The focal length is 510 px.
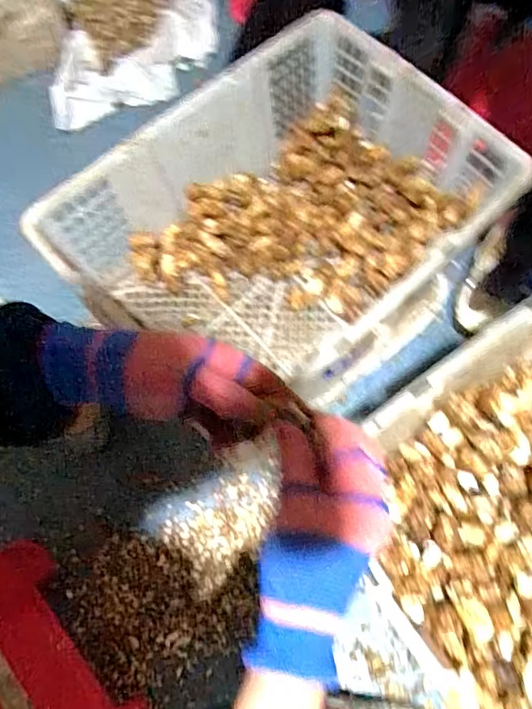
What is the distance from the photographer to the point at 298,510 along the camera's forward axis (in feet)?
0.909

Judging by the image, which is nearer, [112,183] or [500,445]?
[500,445]

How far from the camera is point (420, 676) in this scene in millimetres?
686

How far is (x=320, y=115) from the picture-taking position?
78.1 cm

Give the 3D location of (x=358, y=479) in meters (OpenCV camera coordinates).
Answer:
(0.052, 0.071, 0.283)

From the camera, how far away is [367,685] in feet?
2.242

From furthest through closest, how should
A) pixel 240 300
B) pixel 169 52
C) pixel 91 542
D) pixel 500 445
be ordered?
pixel 169 52 > pixel 91 542 > pixel 240 300 > pixel 500 445

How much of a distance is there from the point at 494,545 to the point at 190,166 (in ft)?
2.009

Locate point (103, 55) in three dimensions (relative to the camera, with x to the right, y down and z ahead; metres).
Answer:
(-0.348, -0.643, 1.176)

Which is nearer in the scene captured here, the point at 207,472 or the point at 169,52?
the point at 207,472

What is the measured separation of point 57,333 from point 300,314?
1.301 feet

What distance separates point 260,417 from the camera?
33.5cm

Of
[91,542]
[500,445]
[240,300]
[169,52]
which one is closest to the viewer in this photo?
[500,445]

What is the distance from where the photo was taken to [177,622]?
73.4 centimetres

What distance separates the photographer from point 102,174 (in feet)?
2.054

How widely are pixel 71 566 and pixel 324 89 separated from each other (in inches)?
31.18

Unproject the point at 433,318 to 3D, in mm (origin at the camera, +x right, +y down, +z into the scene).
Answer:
(292, -60, 881)

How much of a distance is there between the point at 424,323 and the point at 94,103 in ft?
2.795

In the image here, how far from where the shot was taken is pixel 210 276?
715mm

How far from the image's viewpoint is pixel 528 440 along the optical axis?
0.529m

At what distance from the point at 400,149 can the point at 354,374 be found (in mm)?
341

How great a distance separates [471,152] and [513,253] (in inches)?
10.52
